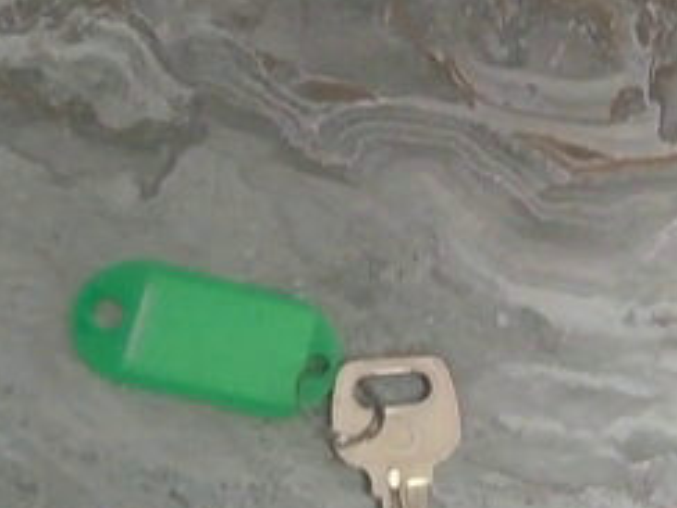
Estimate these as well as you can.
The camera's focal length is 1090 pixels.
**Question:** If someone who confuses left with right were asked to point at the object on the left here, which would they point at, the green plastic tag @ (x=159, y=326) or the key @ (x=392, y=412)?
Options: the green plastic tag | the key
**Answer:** the key

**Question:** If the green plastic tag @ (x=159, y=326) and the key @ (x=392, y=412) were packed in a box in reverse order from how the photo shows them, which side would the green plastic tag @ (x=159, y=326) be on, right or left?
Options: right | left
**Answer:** right

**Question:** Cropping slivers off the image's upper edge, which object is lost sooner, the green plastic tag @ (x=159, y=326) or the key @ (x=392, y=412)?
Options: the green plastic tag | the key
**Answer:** the green plastic tag

